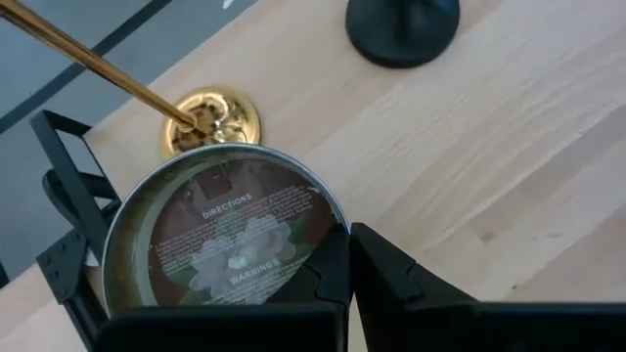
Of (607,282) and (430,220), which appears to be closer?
(430,220)

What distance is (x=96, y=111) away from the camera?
135.5cm

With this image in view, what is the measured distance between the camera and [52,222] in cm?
131.9

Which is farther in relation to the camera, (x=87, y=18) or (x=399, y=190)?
(x=87, y=18)

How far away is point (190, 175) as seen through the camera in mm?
119

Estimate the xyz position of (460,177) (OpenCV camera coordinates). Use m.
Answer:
(0.081, -0.001, 0.177)

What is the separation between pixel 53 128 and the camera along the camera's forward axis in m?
0.205

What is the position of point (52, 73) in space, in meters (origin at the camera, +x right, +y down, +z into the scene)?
(-1.191, -0.478, 1.418)

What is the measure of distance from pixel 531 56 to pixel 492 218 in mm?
174

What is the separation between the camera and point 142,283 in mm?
119

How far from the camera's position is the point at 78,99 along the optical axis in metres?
1.378

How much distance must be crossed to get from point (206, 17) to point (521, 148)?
1.462 metres

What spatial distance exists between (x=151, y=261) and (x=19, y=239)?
171.7cm

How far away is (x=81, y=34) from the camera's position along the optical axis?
142.2cm

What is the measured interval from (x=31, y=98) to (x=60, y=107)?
0.517ft

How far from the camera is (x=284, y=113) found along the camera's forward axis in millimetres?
196

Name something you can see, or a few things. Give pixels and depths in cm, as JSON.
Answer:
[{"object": "silver tin", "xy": [225, 243], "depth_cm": 11.9}]

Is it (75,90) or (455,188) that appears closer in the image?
(455,188)
